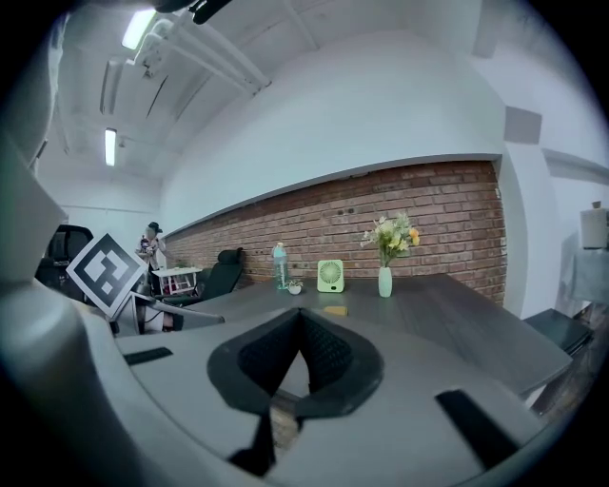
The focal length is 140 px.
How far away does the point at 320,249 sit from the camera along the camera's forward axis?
100.4 cm

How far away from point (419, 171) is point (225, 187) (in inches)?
63.93

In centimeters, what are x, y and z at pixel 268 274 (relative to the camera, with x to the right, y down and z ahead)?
(-30.8, 29.9, 121.5)

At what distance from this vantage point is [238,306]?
22.58 inches

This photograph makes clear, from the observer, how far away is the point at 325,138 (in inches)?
32.94

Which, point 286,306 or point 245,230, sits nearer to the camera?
point 286,306

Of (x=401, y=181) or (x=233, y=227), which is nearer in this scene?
(x=401, y=181)

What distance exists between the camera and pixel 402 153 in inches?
24.92

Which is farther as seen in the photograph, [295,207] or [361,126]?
[295,207]

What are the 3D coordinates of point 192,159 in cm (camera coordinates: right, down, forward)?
(-181.3, -131.9, 180.7)

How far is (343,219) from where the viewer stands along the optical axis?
36.63 inches

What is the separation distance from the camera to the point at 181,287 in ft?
4.956

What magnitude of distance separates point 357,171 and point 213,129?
212.1cm

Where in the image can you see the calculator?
(333, 310)

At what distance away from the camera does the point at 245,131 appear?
1206mm

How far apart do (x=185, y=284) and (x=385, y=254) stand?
2294 mm

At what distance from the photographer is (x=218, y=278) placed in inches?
47.04

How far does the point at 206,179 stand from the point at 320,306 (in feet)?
6.326
